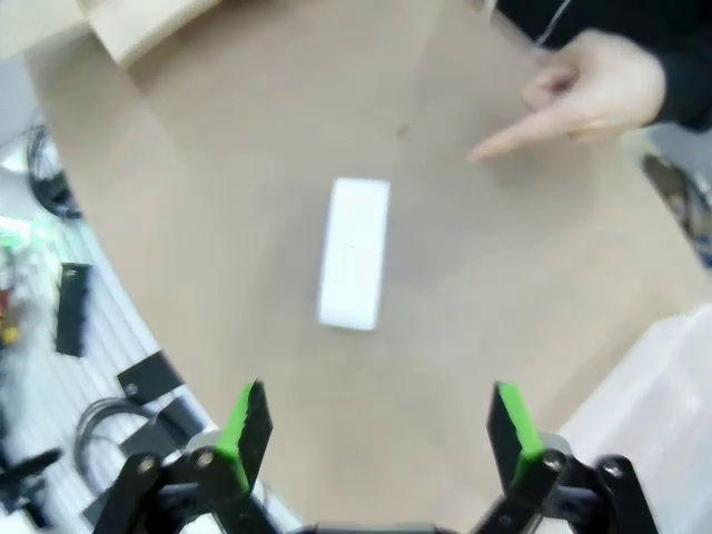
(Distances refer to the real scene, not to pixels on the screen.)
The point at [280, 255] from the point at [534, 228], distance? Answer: About 277 millimeters.
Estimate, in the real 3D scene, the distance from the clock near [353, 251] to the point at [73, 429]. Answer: It comes to 576 millimeters.
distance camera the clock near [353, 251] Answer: 340 millimeters or so.
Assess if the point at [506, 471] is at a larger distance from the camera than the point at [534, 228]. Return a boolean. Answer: false
